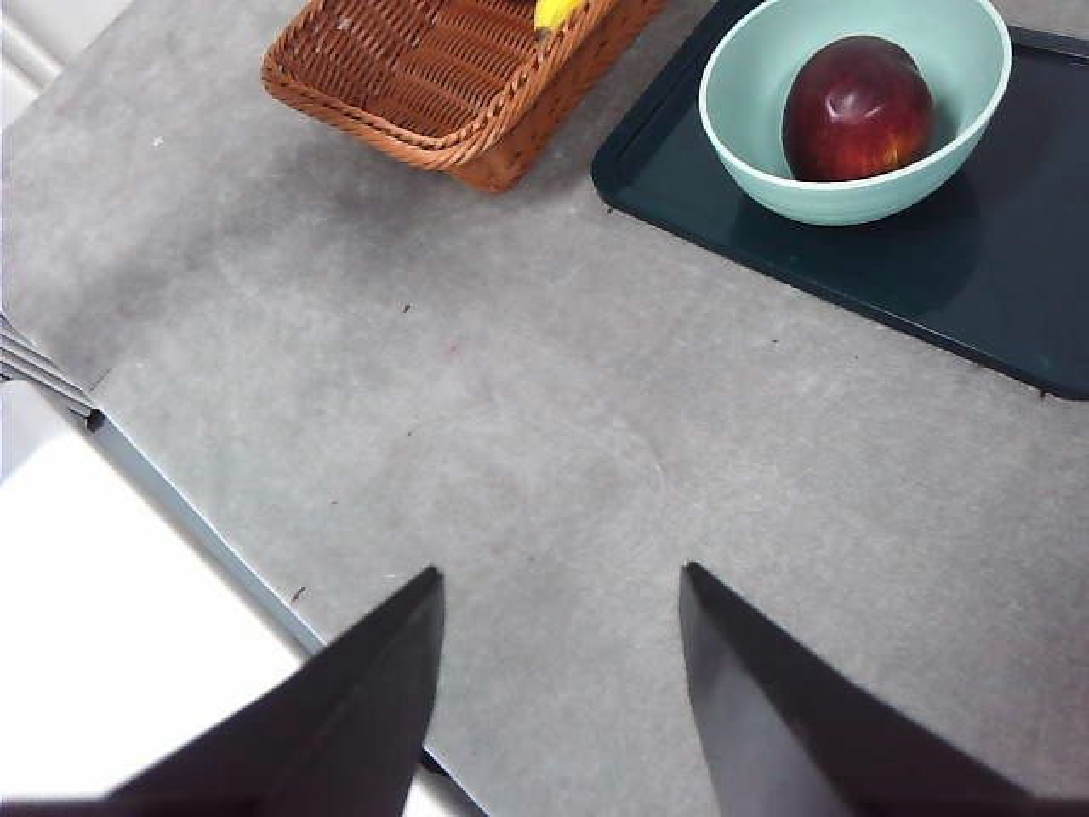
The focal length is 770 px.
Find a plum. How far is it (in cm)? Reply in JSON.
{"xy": [858, 108], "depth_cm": 30.4}
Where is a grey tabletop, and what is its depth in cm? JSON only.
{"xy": [511, 424], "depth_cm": 36.5}
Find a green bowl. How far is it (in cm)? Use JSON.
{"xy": [747, 104], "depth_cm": 35.8}
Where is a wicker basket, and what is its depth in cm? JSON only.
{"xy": [453, 79], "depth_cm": 47.7}
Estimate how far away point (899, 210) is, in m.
0.312
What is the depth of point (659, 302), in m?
0.368
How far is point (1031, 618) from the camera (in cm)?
26.4
